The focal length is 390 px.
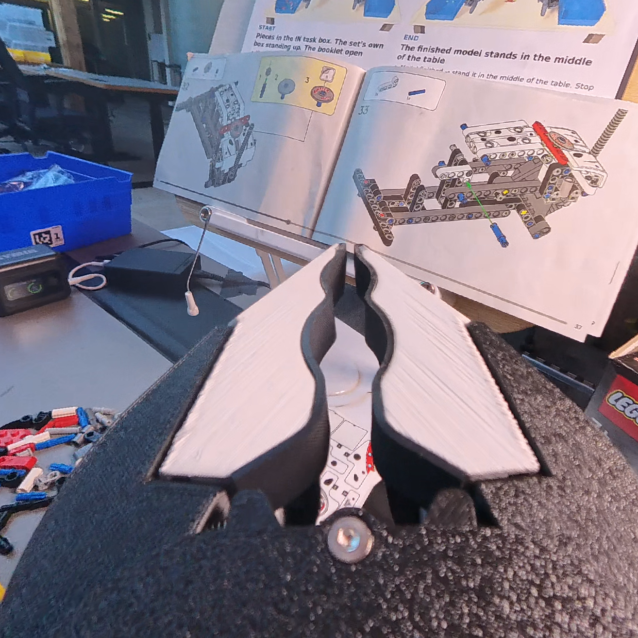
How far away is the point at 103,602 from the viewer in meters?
0.052

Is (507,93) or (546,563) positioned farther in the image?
(507,93)

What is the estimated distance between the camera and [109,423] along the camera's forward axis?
346 mm

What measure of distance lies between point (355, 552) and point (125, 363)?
0.407 m

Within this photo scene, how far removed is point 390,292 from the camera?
106 millimetres

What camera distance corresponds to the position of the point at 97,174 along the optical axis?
2.248 ft

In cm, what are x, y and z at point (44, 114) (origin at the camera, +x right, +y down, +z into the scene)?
(-197.2, -151.2, 293.0)

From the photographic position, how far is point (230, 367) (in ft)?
0.285

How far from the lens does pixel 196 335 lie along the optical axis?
459mm

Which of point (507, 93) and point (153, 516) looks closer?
point (153, 516)

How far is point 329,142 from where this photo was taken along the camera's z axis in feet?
0.885

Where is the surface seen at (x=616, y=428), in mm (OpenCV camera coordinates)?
(182, 65, 227)

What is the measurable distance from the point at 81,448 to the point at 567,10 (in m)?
0.437

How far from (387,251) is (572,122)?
0.416 ft

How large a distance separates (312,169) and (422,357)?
8.85 inches

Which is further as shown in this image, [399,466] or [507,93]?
[507,93]

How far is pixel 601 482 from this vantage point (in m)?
0.061

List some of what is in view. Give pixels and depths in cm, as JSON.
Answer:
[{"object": "booklet", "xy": [422, 175], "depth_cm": 23.3}]
